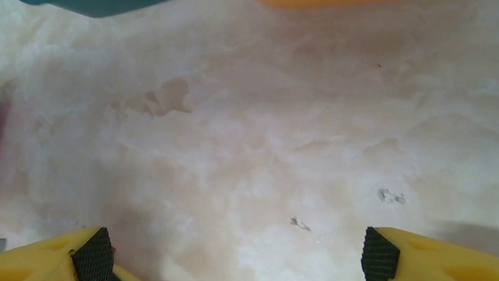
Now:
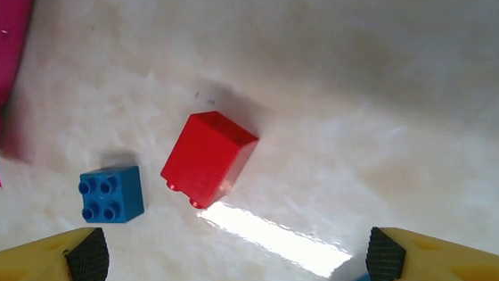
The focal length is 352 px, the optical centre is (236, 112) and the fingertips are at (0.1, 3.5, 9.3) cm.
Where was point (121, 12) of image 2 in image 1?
[29, 175]
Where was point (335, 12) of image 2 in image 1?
[141, 147]
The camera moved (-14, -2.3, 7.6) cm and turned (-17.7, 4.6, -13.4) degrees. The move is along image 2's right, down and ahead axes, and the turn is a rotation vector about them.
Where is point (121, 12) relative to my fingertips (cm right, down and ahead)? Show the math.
Match in image 1: (29, 175)
Lens distortion: small
With the camera's turn undone = (29, 175) rotated by (17.7, -4.6, 13.4) degrees = (-11, 10)
Parallax in x = -11 - 121 = -132 px
Pixels from centre = -11 - 236 = -247 px
Depth = (focal length * move right - pixels from centre * move ahead) / parallax = (352 * (-14) - (-247) * 7.6) / (-132) = (-4928 - (-1877.2)) / (-132) = -3050.8 / (-132) = 23.1 cm
Right of the camera = (x - centre x) * depth / focal length = (121 - 236) * 23.1 / 352 = -7.5 cm
Down from the camera = (y - centre y) * depth / focal length = (12 - 112) * 23.1 / 352 = -6.6 cm
From the fingertips = (right, down, depth) - fingertips = (-7.5, -6.6, 23.1) - (0.1, 3.5, 9.3) = (-7.6, -10.1, 13.8) cm
Between the fingers? no
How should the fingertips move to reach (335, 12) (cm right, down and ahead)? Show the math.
Match in image 1: (141, 147)
Lens distortion: small
With the camera's turn undone = (141, 147) rotated by (17.7, -4.6, 13.4) degrees = (114, 9)
Parallax in x = 114 - 335 = -221 px
Pixels from centre = 114 - 236 = -122 px
Depth = (focal length * move right - pixels from centre * move ahead) / parallax = (352 * (-14) - (-122) * 7.6) / (-221) = (-4928 - (-927.2)) / (-221) = -4000.8 / (-221) = 18.1 cm
Right of the camera = (x - centre x) * depth / focal length = (335 - 236) * 18.1 / 352 = 5.1 cm
Down from the camera = (y - centre y) * depth / focal length = (12 - 112) * 18.1 / 352 = -5.1 cm
From the fingertips = (right, down, depth) - fingertips = (5.1, -5.1, 18.1) - (0.1, 3.5, 9.3) = (5.0, -8.6, 8.8) cm
Between the fingers? no
